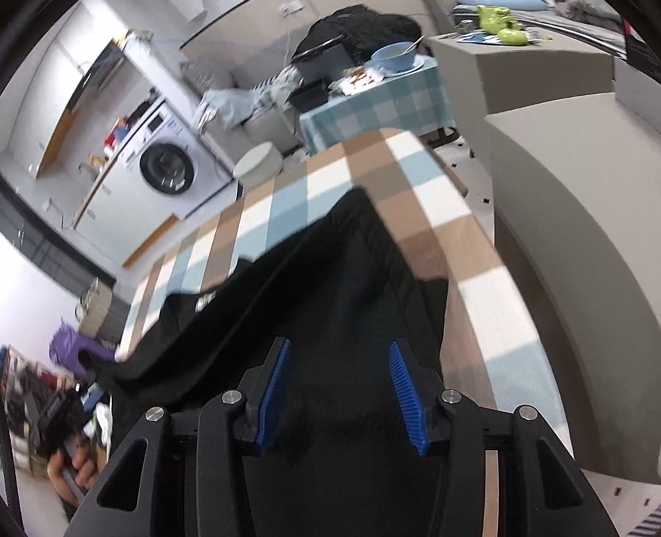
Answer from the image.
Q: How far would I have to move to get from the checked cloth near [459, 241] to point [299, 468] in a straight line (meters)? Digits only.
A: 0.223
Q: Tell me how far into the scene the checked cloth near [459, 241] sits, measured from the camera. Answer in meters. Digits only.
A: 0.210
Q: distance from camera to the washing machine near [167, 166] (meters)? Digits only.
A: 1.780
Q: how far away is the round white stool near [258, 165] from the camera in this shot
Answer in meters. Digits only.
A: 1.430
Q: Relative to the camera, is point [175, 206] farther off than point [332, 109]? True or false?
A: true
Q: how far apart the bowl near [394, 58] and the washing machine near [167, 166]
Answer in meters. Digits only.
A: 1.878
